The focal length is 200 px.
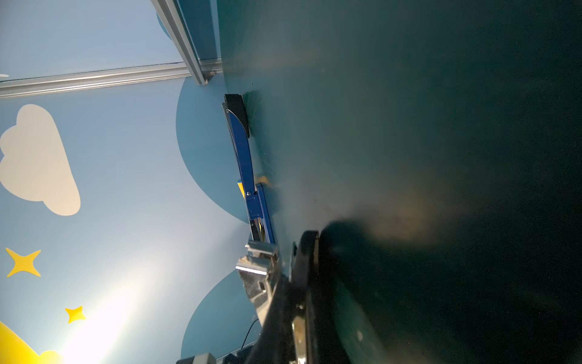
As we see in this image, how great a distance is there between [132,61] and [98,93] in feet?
0.494

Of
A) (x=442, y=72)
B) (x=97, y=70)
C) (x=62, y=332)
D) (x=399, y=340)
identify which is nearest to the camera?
(x=442, y=72)

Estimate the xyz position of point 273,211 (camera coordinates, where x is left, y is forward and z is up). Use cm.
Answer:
(2.5, 26.7, -5.3)

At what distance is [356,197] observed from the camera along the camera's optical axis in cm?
6.8

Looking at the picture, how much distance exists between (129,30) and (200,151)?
0.351 m

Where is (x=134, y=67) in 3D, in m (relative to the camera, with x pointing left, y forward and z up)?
(0.483, 0.619, 0.283)

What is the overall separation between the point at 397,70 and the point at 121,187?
2.800ft

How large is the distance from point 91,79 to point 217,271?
70.8 cm

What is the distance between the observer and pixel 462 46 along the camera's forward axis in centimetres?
3.1

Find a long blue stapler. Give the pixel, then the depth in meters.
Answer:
(243, 150), 0.309 meters

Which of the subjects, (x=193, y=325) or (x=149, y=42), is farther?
(x=193, y=325)

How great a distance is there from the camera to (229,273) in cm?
79.1

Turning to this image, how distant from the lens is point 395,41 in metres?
0.041

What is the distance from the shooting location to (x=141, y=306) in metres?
0.710

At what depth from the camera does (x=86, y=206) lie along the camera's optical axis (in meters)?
0.640

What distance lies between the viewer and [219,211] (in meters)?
0.760

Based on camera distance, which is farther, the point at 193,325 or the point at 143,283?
the point at 193,325

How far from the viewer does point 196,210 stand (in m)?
0.736
